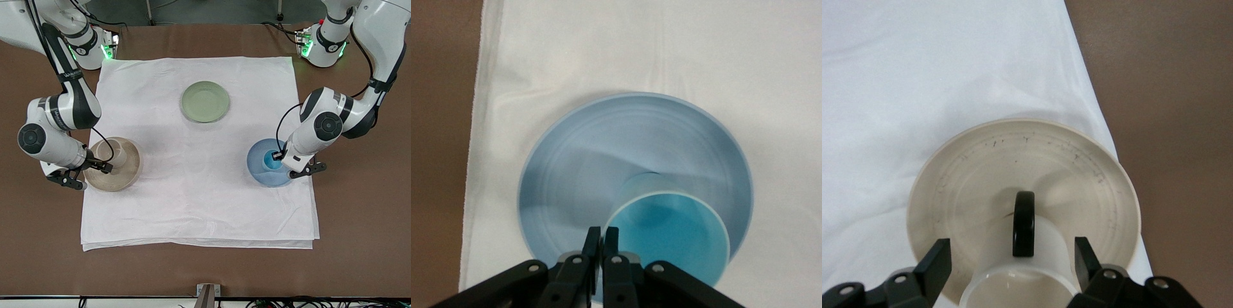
To be level with the plate seen at x=1015, y=155, the gripper must still advance 9.1 cm.
To be in line with the mug seen at x=1047, y=253, the fingertips should slide 2.7 cm right.
Ignoring sideways offset, the mug seen at x=1047, y=253 is ahead of the fingertips along the gripper's pointing direction by 4.8 cm.
In the eye-in-hand camera, the up/down gap between the gripper's aim and the plate seen at x=1015, y=155 is 5.0 cm up.
